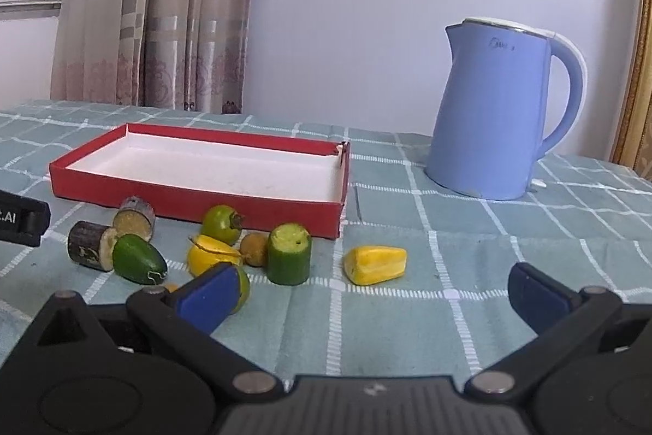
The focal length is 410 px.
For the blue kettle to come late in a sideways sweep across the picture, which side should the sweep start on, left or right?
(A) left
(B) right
A
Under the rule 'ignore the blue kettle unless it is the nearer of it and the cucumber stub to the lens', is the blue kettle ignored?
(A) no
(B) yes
B
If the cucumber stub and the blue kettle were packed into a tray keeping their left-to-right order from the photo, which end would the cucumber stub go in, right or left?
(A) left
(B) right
A
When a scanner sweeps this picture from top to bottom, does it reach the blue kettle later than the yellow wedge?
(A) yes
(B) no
B
